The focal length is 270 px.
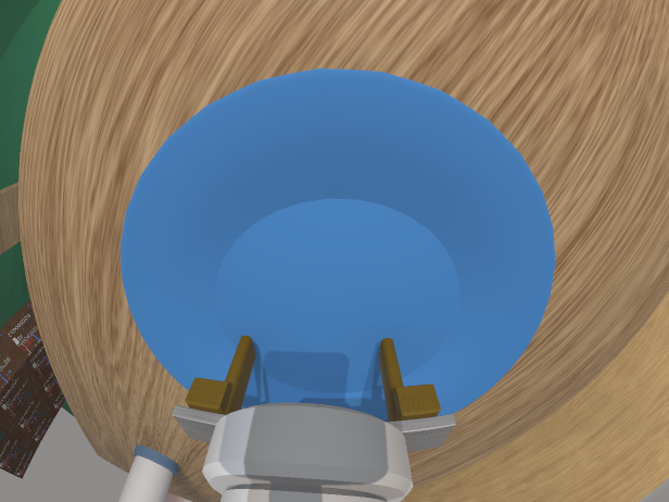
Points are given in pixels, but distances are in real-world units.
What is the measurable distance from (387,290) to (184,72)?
0.146m

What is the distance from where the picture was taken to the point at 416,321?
0.486 ft

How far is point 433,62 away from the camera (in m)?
0.092

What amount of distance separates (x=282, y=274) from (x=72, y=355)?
1.010ft

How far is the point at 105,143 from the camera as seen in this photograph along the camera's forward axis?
0.345 ft

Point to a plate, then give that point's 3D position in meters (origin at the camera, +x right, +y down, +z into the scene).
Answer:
[339, 242], at (0.002, -0.004, 0.127)

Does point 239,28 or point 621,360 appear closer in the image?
point 239,28

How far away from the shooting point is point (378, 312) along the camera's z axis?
0.476ft

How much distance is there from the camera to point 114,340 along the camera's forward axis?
0.174 meters

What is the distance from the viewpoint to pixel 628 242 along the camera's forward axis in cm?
12.7

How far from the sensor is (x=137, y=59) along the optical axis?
3.41 inches

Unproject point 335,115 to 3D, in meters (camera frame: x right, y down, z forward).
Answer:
(0.000, -0.048, 0.090)

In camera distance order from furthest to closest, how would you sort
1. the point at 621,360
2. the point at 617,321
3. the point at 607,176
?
the point at 621,360 > the point at 617,321 > the point at 607,176

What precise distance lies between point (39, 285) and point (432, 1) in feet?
1.194

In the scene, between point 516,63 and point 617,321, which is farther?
point 617,321

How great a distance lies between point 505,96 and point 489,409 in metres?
0.265

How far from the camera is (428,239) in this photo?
0.125m

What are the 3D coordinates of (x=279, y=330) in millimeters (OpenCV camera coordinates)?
(-32, 46, 152)
